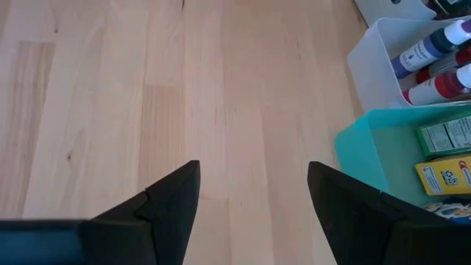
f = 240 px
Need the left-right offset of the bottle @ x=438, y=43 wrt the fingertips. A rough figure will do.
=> 26 centimetres right.
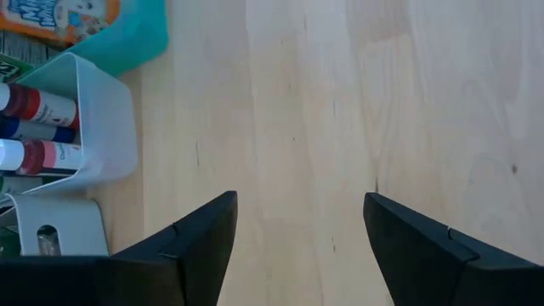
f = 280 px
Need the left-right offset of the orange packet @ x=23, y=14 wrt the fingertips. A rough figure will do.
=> 29 centimetres left.
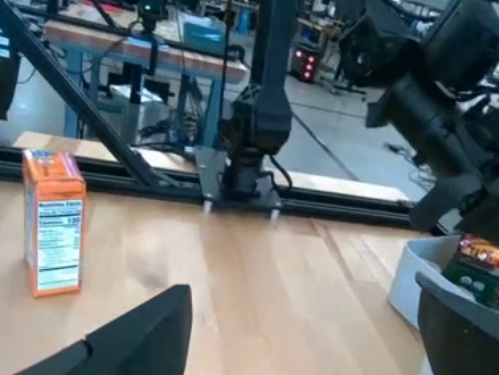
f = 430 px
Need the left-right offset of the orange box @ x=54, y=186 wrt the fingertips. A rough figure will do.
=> 19 centimetres left.
